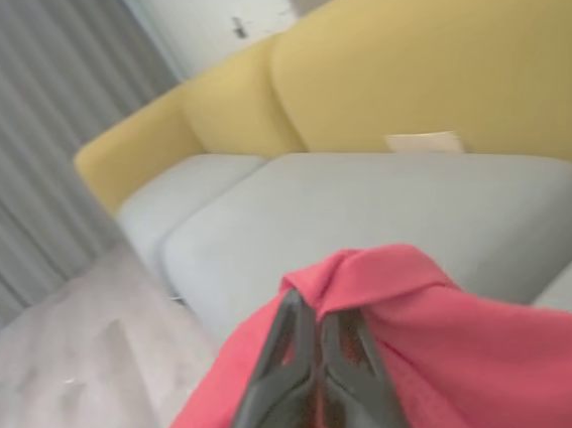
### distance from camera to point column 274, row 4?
1.92 m

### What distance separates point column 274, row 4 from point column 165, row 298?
1.26 m

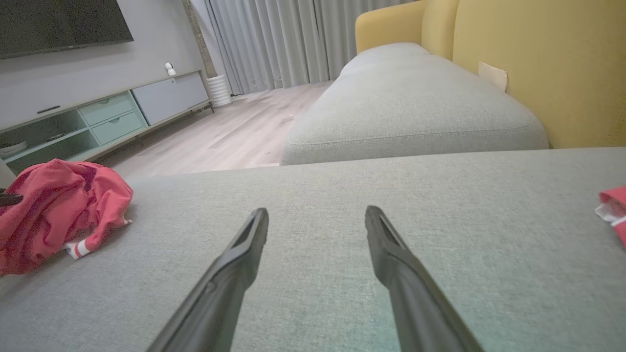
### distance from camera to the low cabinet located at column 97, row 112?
1.73 m

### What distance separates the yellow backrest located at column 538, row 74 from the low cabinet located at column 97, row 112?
2.45 m

